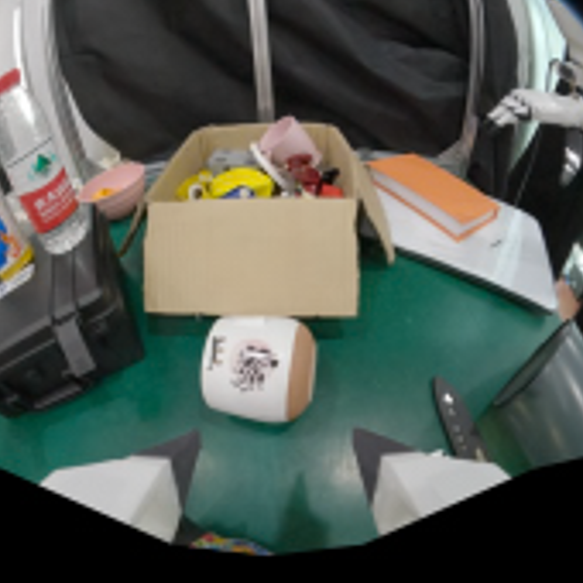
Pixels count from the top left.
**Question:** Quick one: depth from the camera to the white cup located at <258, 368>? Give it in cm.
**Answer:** About 22cm.

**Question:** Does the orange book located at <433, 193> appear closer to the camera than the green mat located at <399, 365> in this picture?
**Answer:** Nope.

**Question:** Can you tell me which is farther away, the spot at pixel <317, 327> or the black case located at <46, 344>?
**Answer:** The spot at pixel <317, 327> is the farther one.

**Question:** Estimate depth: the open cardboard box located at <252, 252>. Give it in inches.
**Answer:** Roughly 12in from the viewpoint.

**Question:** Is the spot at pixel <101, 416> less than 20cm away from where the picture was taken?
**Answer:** Nope.

